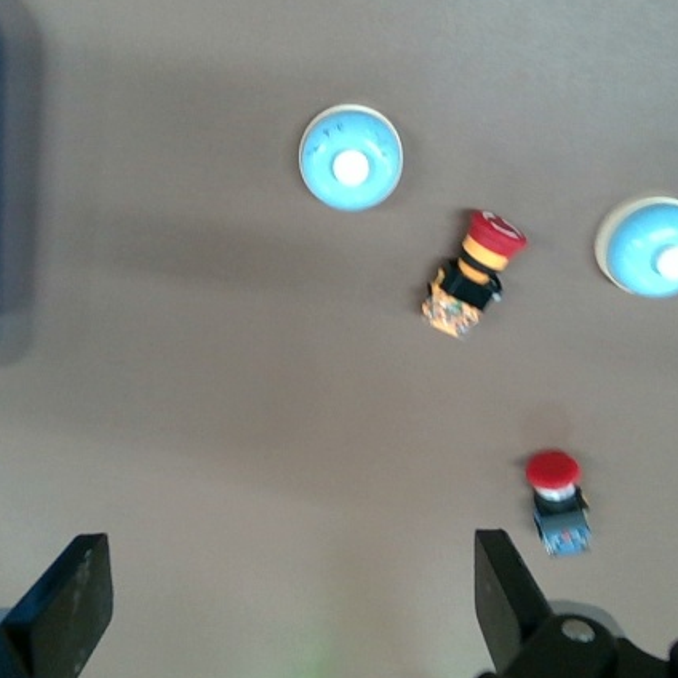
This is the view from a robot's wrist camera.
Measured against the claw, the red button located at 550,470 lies right.
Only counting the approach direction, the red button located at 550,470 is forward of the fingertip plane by 11.1 in.
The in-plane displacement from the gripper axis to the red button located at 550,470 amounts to 6.8 in to the right and 3.4 in down.
